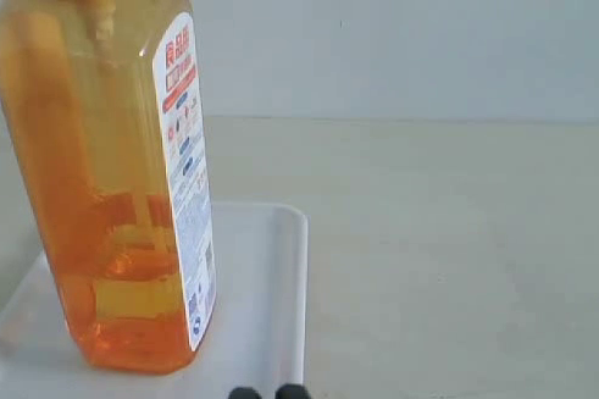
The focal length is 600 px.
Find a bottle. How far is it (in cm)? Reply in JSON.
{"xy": [96, 76], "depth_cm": 23.1}
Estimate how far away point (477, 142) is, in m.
0.599
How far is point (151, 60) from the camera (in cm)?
22.6
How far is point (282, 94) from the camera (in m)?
0.632
